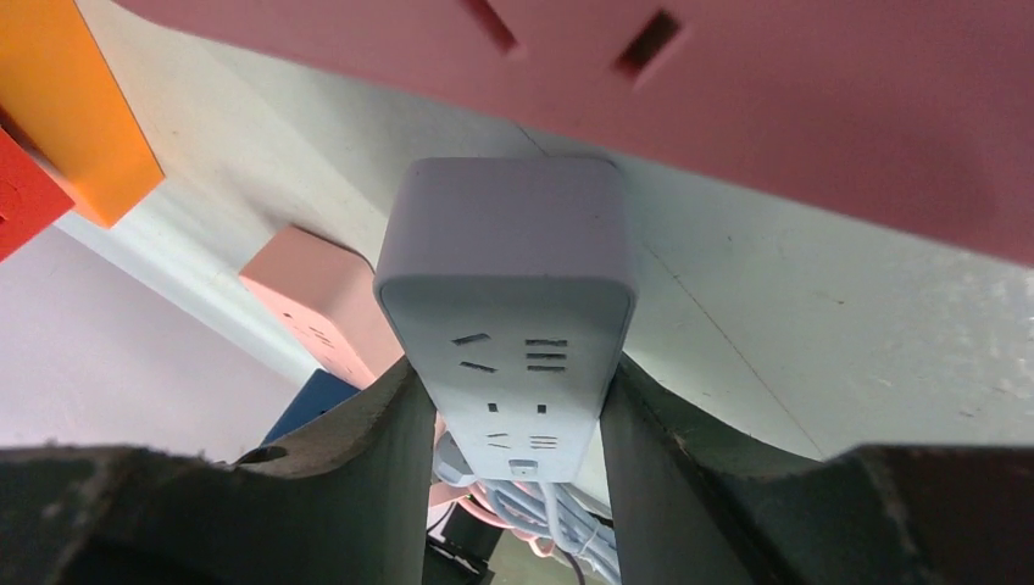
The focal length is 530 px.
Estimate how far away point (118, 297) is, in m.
0.646
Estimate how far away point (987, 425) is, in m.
0.105
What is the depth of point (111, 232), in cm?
39.5
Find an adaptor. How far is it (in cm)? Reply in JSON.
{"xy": [504, 283], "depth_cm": 8.1}
